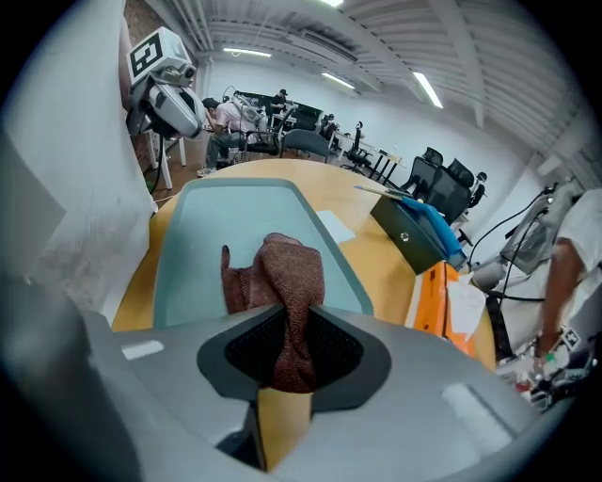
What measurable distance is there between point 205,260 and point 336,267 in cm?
18.0

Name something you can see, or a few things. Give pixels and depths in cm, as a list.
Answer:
- tray (198, 246): 16.9 cm
- cloth (283, 278): 12.3 cm

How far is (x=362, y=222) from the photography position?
315 mm

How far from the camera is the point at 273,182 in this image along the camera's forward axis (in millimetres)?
319

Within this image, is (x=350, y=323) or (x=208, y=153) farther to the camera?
(x=208, y=153)

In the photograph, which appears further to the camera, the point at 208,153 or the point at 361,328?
the point at 208,153

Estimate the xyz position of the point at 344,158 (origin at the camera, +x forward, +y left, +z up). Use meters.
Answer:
(3.940, -1.422, 2.426)

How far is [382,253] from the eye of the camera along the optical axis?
25.7cm

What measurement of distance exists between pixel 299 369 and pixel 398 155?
4460 mm

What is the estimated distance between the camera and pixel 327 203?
0.33 metres

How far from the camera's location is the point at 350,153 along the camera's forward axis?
280.0 centimetres

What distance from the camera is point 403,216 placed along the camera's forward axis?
267 millimetres

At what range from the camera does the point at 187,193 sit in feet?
0.76

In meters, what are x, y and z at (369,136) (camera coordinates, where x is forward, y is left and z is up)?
(3.426, -2.089, 2.998)

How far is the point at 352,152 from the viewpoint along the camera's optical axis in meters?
2.77

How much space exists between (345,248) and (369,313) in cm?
11.5

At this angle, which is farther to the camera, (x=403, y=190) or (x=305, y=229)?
(x=403, y=190)

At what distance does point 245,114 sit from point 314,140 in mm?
858
